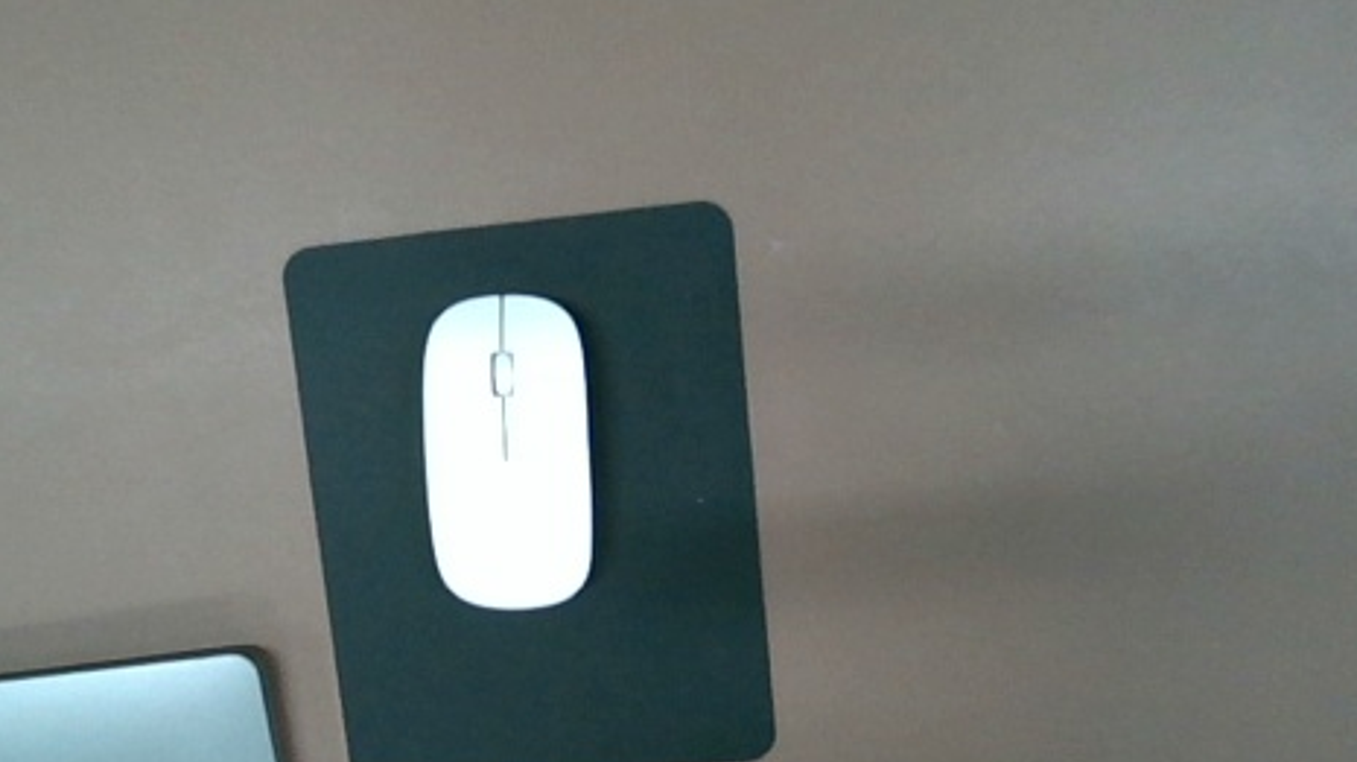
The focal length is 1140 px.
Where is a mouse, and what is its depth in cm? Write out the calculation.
Pixel: (506, 360)
Endpoints: (507, 296), (507, 608)
Span in the image = 608 - 296 = 312 px
True span: about 11.3 cm
Distance from the camera = focal length * true span / span in the image = 1140 * 11.3 / 312 = 41.3 cm
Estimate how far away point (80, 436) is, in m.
0.43
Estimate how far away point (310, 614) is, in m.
0.43
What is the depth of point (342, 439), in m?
0.42
